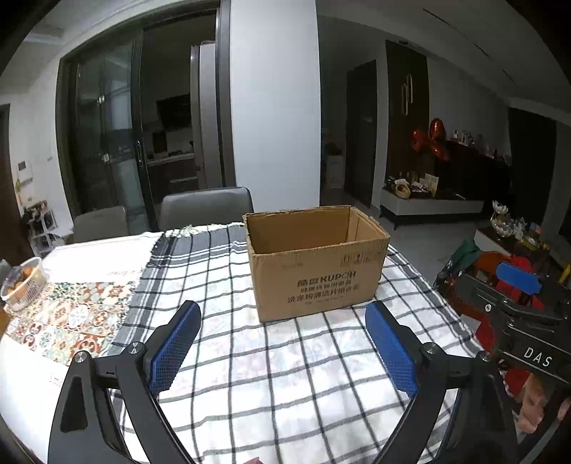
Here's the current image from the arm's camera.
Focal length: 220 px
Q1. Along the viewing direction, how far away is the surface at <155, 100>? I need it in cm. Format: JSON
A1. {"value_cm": 258.2}

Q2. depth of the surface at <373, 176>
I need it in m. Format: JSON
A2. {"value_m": 2.677}

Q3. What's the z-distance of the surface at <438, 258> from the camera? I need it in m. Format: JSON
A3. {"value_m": 1.743}

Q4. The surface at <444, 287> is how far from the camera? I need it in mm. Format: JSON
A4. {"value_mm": 521}

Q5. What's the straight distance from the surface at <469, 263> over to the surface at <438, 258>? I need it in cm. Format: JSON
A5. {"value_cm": 162.1}

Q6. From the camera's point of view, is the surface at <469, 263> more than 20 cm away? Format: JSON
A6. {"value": true}

